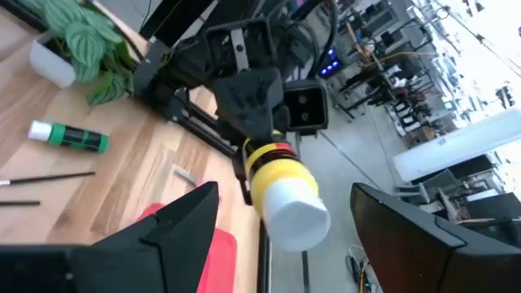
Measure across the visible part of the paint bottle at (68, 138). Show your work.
Actual span ≈ 3.0 cm
Opposite edges: (67, 146), (70, 126)
Span in the image = sqrt((70 - 67)^2 + (146 - 126)^2) = 20 px
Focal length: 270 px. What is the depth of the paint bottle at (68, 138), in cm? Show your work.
Depth = focal length * actual span / span in the image = 270 * 3.0 / 20 = 40.5 cm
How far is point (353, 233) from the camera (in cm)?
322.7
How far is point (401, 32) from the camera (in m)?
4.618
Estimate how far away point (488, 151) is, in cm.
412.0
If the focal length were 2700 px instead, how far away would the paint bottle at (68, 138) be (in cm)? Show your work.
Depth = focal length * actual span / span in the image = 2700 * 3.0 / 20 = 405.0 cm
